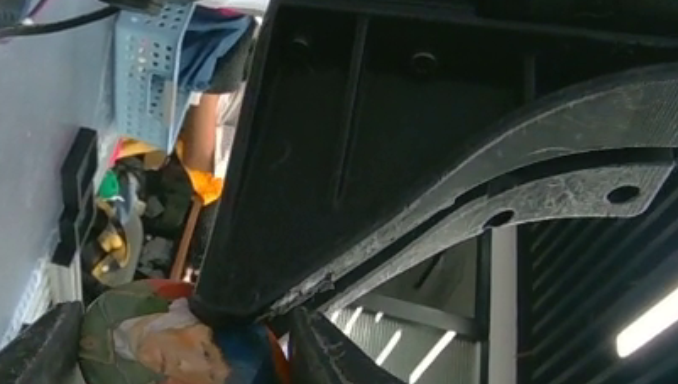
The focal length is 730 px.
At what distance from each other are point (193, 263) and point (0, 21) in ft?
8.901

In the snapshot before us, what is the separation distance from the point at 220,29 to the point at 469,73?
0.920 m

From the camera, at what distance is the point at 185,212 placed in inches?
132.26

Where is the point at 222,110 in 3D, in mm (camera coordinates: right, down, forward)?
(-296, -203, 1807)

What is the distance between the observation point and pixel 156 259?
335.8 centimetres

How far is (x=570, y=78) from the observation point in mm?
177

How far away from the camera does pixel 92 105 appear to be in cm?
86.3

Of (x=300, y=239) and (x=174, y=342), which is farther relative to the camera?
(x=300, y=239)

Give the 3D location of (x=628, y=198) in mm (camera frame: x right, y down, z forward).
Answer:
(72, 2, 205)

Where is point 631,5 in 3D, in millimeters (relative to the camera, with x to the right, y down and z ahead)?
(61, -40, 171)

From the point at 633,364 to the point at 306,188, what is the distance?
3995 mm

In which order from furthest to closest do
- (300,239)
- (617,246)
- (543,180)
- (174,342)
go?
1. (617,246)
2. (543,180)
3. (300,239)
4. (174,342)

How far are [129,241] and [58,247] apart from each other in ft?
2.584

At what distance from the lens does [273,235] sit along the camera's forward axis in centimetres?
15.4

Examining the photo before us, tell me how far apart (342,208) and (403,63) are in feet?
0.137

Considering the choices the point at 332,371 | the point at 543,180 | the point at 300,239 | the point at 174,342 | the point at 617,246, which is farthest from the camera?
the point at 617,246

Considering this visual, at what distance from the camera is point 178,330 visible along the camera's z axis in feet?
0.434

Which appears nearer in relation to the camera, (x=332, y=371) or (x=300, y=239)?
(x=332, y=371)

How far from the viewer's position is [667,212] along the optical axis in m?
3.913

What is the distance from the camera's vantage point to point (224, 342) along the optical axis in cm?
13.3

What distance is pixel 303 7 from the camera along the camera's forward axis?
0.569ft

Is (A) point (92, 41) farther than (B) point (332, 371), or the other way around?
(A) point (92, 41)
